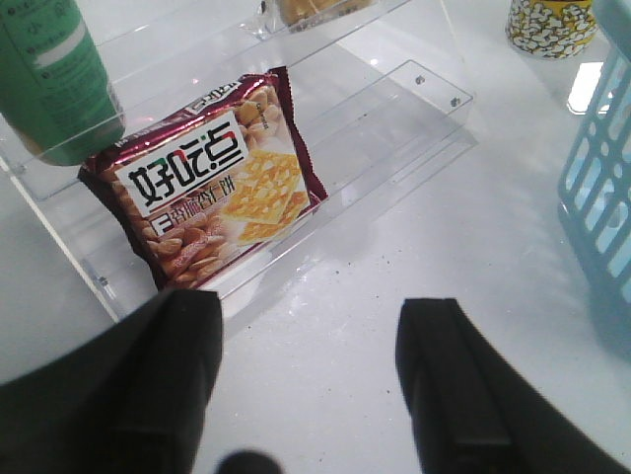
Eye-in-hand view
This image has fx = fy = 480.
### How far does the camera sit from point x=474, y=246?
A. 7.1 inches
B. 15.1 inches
B. 15.1 inches

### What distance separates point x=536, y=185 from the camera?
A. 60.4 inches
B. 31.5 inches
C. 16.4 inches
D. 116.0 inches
C. 16.4 inches

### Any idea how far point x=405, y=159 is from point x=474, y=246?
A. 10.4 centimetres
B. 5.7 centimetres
A. 10.4 centimetres

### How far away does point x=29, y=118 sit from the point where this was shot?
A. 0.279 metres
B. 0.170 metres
A. 0.279 metres

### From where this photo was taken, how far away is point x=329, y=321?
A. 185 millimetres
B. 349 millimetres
B. 349 millimetres

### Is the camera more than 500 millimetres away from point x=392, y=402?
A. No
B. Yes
A. No

